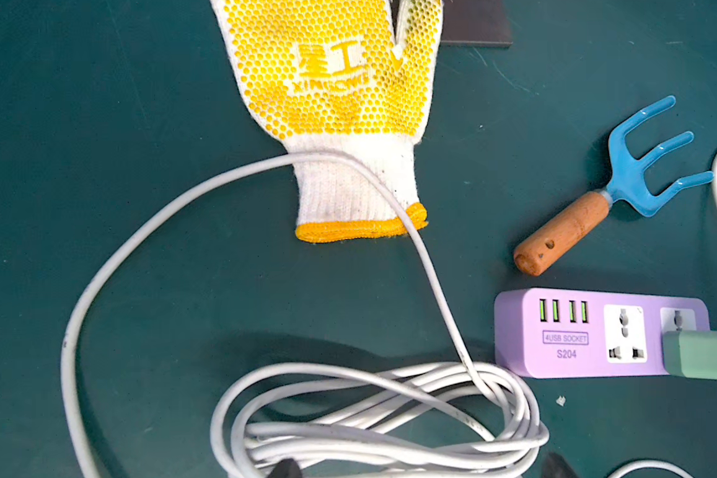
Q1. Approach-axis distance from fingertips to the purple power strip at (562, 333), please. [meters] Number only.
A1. 0.128

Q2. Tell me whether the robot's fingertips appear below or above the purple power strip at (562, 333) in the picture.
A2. below

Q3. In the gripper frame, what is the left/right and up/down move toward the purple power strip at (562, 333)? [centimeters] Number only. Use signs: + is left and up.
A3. -8.3, -7.3

